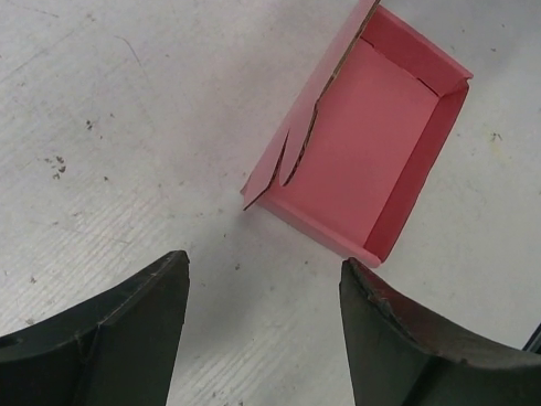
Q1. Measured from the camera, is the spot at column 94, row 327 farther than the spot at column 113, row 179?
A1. nope

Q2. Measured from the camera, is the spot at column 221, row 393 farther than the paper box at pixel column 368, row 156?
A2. nope

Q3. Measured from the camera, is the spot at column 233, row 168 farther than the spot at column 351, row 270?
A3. yep

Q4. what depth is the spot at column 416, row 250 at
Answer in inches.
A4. approx. 10.1 inches

